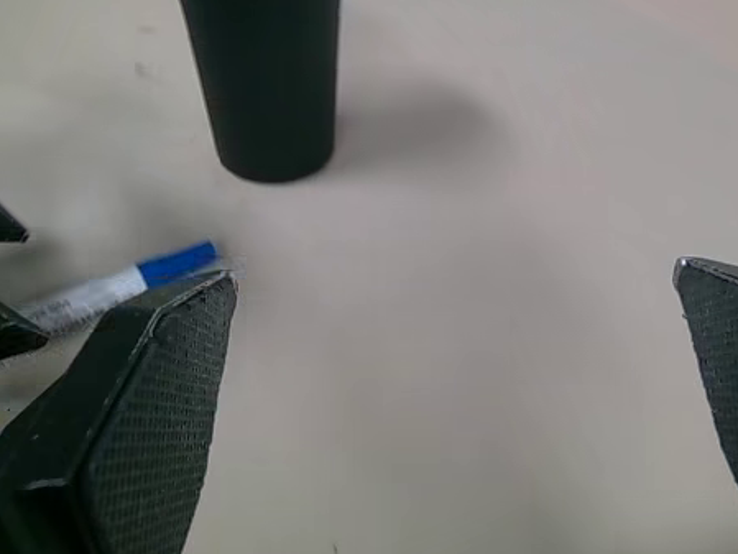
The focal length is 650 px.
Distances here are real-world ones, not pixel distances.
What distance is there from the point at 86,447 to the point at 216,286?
0.132 feet

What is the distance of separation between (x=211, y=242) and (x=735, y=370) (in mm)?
231

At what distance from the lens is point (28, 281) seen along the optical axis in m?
0.273

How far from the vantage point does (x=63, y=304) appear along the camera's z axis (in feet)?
0.850

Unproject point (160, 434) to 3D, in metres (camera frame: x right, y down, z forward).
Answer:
(-0.023, 0.017, 0.074)

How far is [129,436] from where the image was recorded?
0.219 ft

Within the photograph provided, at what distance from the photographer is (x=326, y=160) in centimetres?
33.1

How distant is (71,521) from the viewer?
0.060 m

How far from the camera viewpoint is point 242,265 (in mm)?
278

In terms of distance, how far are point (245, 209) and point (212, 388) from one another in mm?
220

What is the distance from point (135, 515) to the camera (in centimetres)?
6.8

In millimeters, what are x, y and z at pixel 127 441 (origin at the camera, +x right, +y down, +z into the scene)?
(-24, 16, 66)

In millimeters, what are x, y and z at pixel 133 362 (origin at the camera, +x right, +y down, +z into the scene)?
(-25, 9, 70)

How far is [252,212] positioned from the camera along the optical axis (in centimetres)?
30.4

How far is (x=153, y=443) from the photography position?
7.2cm
